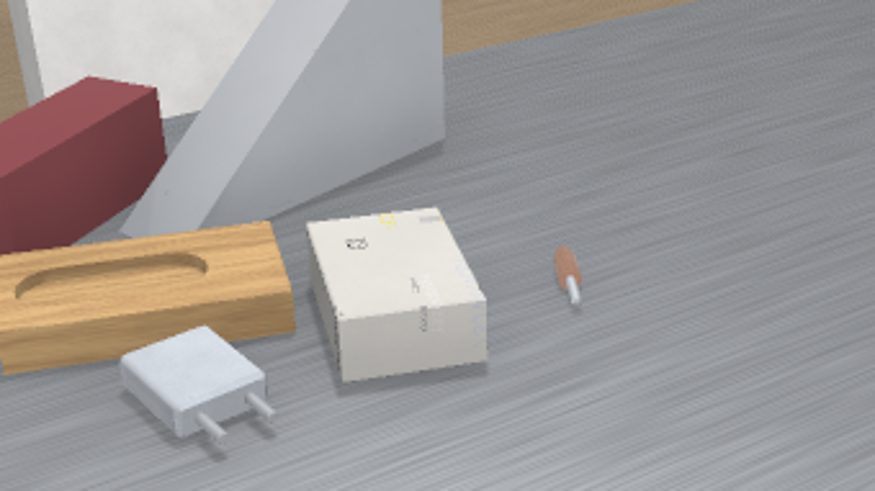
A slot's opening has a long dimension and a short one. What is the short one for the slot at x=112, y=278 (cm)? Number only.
3.0
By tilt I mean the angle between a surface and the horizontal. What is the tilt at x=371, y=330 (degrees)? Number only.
89
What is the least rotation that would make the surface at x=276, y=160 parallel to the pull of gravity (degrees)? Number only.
0
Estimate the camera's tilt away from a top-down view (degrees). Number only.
62
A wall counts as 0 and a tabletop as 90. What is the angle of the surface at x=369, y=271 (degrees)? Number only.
90
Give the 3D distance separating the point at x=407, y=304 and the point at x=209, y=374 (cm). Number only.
7.3
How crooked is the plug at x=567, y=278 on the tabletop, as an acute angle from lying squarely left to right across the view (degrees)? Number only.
87
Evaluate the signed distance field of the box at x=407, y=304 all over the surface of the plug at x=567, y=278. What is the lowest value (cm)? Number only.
4.1
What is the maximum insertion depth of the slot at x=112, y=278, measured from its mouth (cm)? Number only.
0.5
